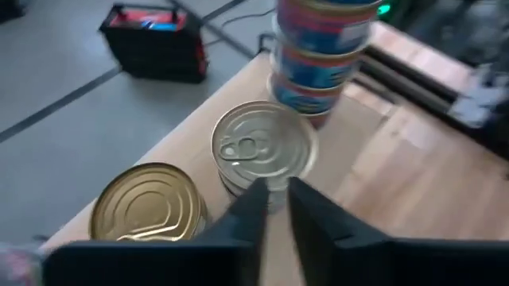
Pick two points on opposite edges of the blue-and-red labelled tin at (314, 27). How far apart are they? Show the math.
Real span ≈ 6.9 cm
Opposite edges: (279, 27), (370, 27)
Apparent span = 370 − 279 = 91 px
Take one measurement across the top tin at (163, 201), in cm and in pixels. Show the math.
Real span ≈ 8.4 cm
Opposite edges: (97, 201), (203, 202)
Apparent span = √((203 − 97)² + (202 − 201)²) = 106 px
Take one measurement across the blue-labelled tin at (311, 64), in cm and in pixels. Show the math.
Real span ≈ 7.5 cm
Opposite edges: (274, 60), (355, 69)
Apparent span = √((355 − 274)² + (69 − 60)²) = 81 px
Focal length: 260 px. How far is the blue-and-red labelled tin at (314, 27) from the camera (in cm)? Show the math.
Distance = focal length × real span / apparent span = 260 × 6.9 / 91 = 19.7 cm
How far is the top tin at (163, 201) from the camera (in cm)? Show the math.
Distance = focal length × real span / apparent span = 260 × 8.4 / 106 = 20.6 cm
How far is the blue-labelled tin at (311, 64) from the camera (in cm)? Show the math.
Distance = focal length × real span / apparent span = 260 × 7.5 / 81 = 24.1 cm
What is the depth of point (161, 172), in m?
0.22
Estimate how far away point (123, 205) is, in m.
0.20
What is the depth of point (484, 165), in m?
0.46
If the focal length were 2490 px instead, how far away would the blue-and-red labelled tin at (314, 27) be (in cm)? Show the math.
Distance = focal length × real span / apparent span = 2490 × 6.9 / 91 = 188.8 cm
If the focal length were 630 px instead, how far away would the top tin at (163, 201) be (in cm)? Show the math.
Distance = focal length × real span / apparent span = 630 × 8.4 / 106 = 49.9 cm
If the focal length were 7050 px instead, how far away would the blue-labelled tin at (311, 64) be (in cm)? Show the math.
Distance = focal length × real span / apparent span = 7050 × 7.5 / 81 = 652.8 cm
